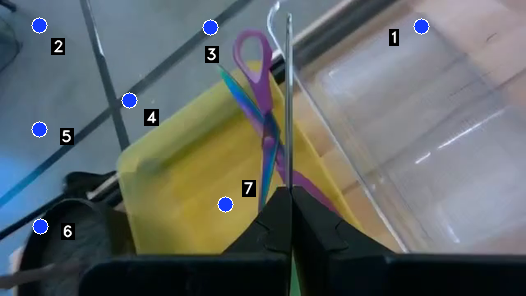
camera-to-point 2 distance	2.37 m
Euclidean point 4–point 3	0.69 m
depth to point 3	1.57 m
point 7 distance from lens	0.29 m
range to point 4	1.69 m
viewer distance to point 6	0.25 m
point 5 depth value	1.99 m
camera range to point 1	0.25 m
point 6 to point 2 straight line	3.04 m
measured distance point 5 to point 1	2.55 m
